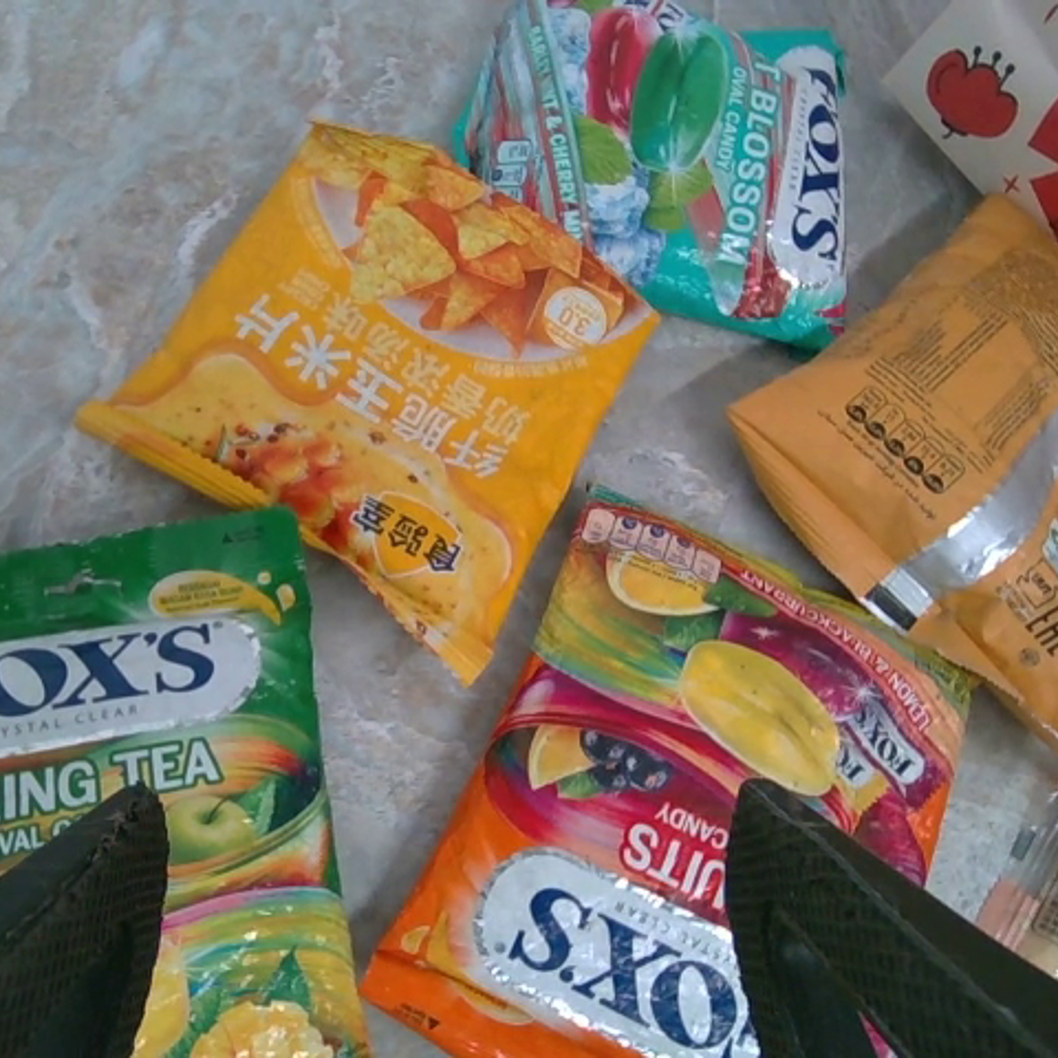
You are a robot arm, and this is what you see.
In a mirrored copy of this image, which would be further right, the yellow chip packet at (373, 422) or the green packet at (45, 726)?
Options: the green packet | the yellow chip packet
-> the green packet
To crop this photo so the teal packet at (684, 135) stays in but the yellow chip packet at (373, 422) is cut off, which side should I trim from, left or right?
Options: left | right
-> left
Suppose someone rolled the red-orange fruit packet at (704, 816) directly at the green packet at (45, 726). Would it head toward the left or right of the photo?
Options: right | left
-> left
